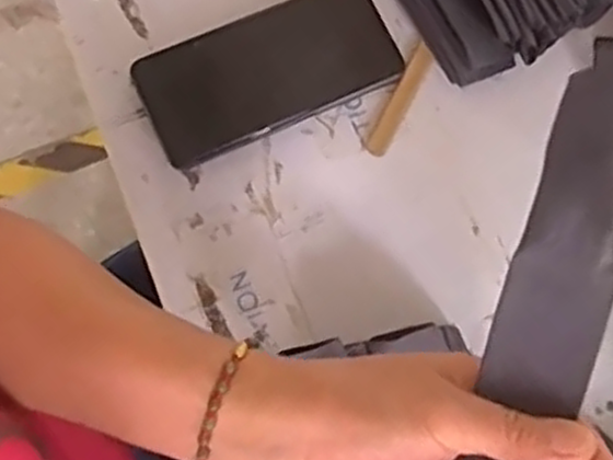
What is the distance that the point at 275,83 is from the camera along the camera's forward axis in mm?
537

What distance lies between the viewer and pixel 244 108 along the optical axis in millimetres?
533

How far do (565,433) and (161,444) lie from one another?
0.557ft

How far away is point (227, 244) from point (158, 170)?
0.216 ft

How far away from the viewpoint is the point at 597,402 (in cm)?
51.7

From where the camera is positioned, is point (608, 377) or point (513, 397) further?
point (608, 377)

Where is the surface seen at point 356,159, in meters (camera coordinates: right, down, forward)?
(0.032, -0.046, 0.539)

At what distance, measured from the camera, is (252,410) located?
13.68 inches

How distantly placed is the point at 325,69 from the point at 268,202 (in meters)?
0.10

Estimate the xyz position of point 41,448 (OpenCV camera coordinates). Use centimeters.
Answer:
(-11.6, 9.5, 35.9)

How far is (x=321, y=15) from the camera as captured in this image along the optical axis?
54.6 centimetres

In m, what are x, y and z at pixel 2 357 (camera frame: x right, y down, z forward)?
(-0.133, 0.056, 0.359)

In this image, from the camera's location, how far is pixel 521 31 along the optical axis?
0.51m

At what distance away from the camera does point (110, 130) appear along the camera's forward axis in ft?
1.74

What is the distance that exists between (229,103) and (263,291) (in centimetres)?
12.3

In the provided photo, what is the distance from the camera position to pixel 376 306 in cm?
50.4

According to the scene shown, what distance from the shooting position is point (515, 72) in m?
0.55

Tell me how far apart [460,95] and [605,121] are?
197 millimetres

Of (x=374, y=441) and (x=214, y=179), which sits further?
(x=214, y=179)

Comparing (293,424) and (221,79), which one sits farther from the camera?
(221,79)

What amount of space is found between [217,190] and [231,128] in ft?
0.13
